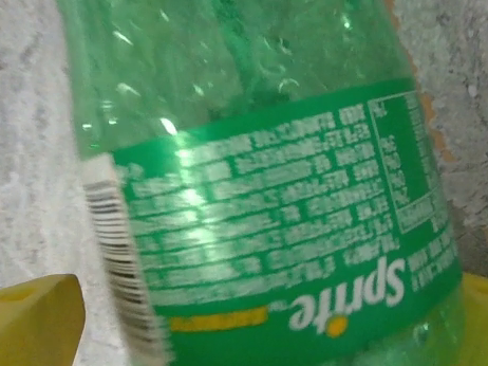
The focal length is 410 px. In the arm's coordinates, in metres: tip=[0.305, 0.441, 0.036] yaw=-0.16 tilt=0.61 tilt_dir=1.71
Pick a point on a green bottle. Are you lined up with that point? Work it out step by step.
Green bottle: pixel (264, 190)
Going straight down, the gripper lands at: (253, 292)
Gap right in the image ≈ 0.010 m
Gap up in the image ≈ 0.023 m
Image right, in the arm's axes = (cos(yaw), sin(yaw)) = (cos(-0.16), sin(-0.16)) = (0.987, -0.159)
Image up, in the arm's axes = (-sin(yaw), cos(yaw)) = (0.159, 0.987)
Move = gap right × image right + gap up × image up = 0.010 × (0.987, -0.159) + 0.023 × (0.159, 0.987) = (0.014, 0.021) m
Goal = tip + move = (0.305, 0.441) + (0.014, 0.021) = (0.319, 0.462) m
Length of the move = √(0.014² + 0.021²) = 0.025 m
Lined up (within 0.02 m)? 0.025 ≥ 0.02, so no
